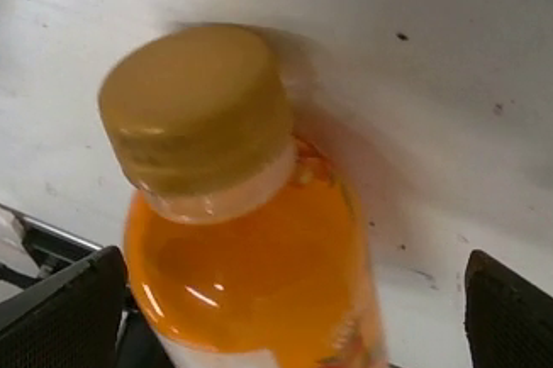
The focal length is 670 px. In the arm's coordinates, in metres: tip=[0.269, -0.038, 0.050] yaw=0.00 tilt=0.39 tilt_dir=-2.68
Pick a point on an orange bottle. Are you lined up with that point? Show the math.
Orange bottle: at (246, 253)
Spot straight below the gripper: (293, 260)
Error right in the picture ≈ -0.009 m
Error up in the picture ≈ 0.004 m
Picture right, in the arm's axes = (cos(yaw), sin(yaw)) = (cos(0.00), sin(0.00)) = (1.000, 0.000)
Picture up, in the arm's axes = (-sin(yaw), cos(yaw)) = (0.000, 1.000)
Move = error right · picture right + error up · picture up = -0.009 · (1.000, 0.000) + 0.004 · (0.000, 1.000) = (-0.009, 0.004) m
Target = tip + move = (0.269, -0.038) + (-0.009, 0.004) = (0.260, -0.034) m
Length of the move = √((-0.009)² + 0.004²) = 0.010 m
Lined up (within 0.02 m)? 0.010 < 0.02, so yes
